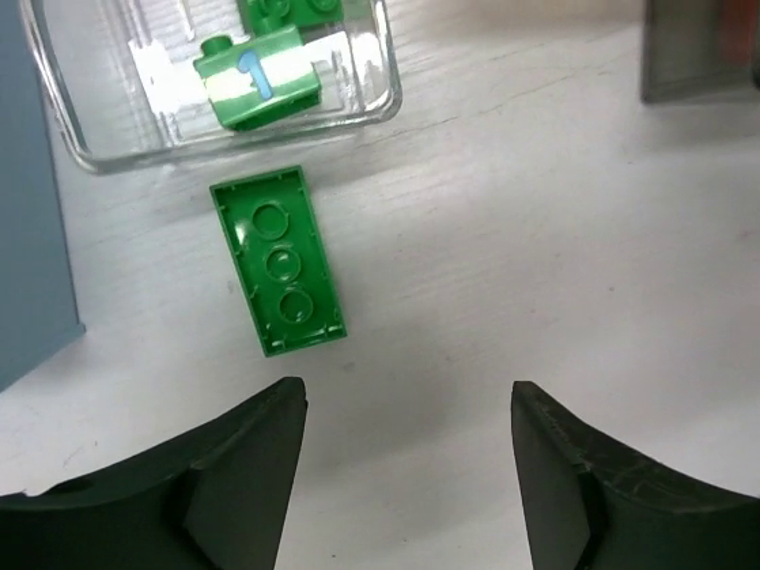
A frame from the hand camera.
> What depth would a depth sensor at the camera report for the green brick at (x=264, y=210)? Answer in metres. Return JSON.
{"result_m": 0.188}
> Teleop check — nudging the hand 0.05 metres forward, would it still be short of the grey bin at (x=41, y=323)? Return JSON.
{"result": false}
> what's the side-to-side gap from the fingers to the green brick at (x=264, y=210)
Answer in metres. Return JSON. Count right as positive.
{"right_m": -0.052}
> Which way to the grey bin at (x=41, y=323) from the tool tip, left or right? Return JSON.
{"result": "left"}
